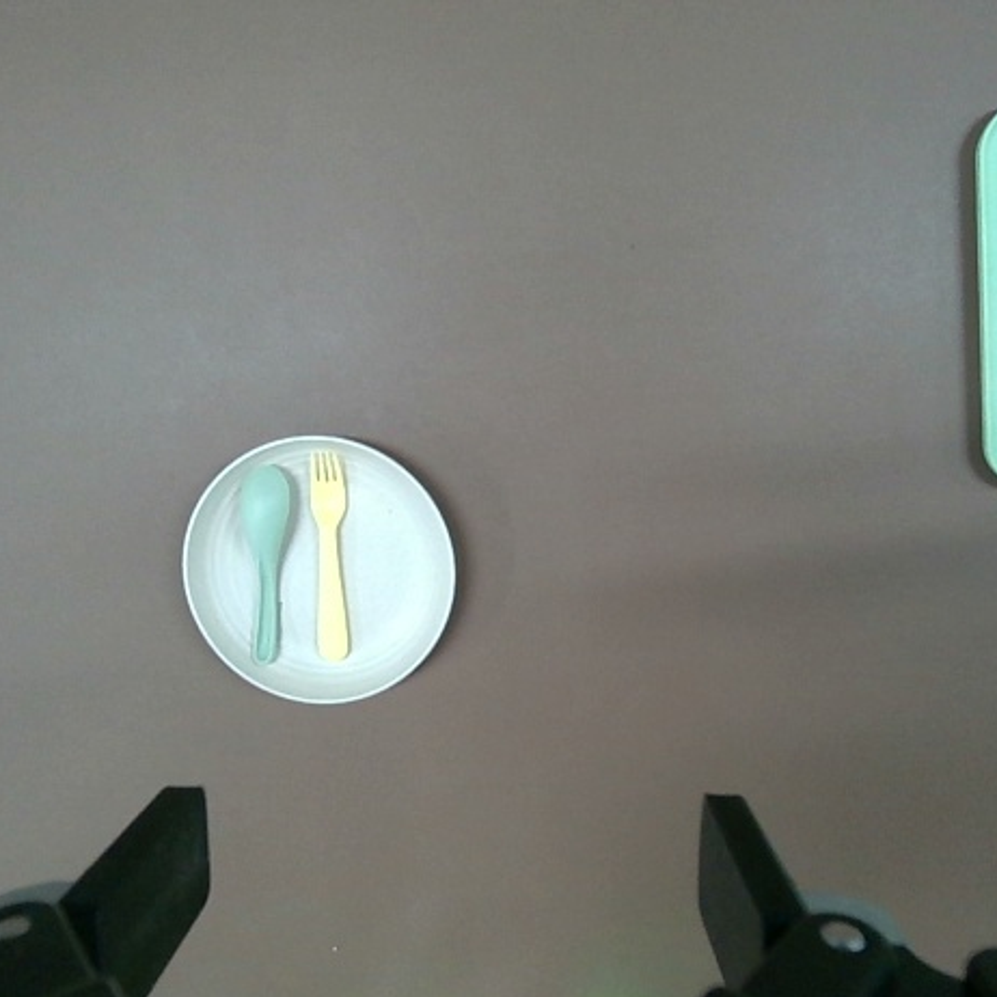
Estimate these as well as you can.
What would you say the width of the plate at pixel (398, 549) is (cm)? 19.9 cm
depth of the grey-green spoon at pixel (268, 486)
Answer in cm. 60.0 cm
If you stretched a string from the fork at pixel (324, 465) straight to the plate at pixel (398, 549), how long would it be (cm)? 8.2 cm
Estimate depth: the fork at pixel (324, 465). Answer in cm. 61.0 cm
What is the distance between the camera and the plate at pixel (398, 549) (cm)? 62.3 cm
